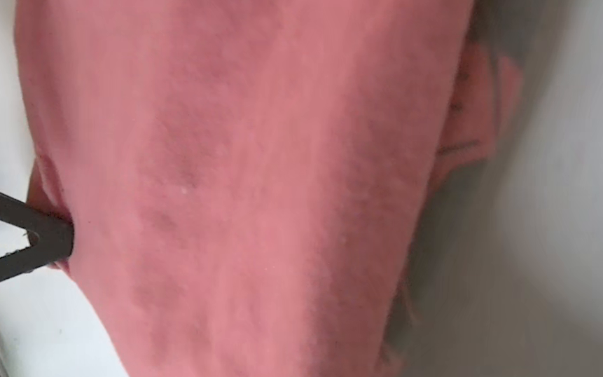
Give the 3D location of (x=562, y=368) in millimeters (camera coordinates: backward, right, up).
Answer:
(-79, 45, -29)

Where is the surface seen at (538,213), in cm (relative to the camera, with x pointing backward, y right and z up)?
(-7.9, 3.9, -0.4)

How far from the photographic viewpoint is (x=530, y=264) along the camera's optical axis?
0.08 metres

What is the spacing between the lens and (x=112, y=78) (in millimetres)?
161

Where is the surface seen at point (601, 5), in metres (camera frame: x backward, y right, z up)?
(-0.069, 0.042, 0.023)

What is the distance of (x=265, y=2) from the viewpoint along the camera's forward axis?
0.322ft

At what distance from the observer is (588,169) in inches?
2.84

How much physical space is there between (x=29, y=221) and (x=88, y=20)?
3.94 inches

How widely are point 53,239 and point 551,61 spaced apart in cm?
22.3

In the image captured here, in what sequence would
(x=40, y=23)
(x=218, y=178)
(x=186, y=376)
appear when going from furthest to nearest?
(x=40, y=23)
(x=186, y=376)
(x=218, y=178)

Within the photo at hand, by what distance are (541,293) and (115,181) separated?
142 millimetres

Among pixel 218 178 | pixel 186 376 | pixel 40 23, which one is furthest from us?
pixel 40 23

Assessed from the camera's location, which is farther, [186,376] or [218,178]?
[186,376]

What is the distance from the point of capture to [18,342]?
372 mm

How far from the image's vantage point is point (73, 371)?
10.94 inches

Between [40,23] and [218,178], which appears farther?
[40,23]

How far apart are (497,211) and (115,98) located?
12.6 cm

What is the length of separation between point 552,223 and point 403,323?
3.8 centimetres

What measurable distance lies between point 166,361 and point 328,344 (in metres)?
0.09

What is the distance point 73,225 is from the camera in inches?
8.97

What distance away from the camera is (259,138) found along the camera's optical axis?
0.10 m

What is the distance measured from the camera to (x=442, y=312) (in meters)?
0.10
